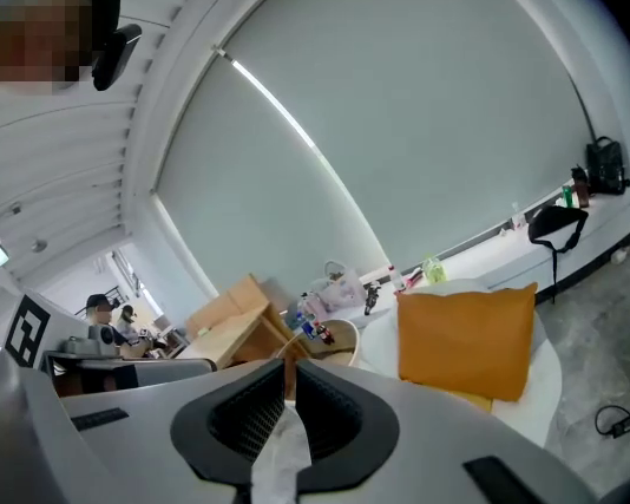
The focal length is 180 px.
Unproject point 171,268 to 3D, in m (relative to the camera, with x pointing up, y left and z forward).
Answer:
(-0.174, 1.747, 1.782)

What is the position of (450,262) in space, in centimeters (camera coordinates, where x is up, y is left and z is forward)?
(-4.9, -79.7, 93.3)

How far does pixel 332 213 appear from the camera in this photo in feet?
3.819

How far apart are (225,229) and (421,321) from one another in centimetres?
151.7

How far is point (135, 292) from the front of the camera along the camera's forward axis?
2.664 m

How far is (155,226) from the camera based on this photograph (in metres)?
1.617

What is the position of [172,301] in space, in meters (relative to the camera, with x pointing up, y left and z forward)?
(-0.712, 2.113, 2.117)

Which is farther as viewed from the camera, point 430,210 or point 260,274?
point 260,274

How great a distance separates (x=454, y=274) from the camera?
0.836 m

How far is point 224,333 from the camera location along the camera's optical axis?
124.3cm

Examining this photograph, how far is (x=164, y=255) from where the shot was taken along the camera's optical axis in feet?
5.718

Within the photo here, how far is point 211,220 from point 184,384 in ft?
5.478

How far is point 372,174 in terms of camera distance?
91.5 cm

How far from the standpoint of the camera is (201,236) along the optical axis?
1.555m

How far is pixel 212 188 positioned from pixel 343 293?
1327 mm

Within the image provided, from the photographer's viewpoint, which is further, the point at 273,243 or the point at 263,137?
the point at 273,243

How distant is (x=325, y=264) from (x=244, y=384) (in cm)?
125.9

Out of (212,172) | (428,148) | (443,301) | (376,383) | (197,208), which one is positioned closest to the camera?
(376,383)

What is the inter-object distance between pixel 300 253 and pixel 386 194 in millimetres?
720

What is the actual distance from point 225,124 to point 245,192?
0.548 m

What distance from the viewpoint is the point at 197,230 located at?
153.9cm

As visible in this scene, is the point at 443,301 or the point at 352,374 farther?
the point at 443,301

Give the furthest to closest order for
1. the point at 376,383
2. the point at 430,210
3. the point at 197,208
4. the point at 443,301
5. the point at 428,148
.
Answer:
the point at 197,208 → the point at 430,210 → the point at 428,148 → the point at 443,301 → the point at 376,383
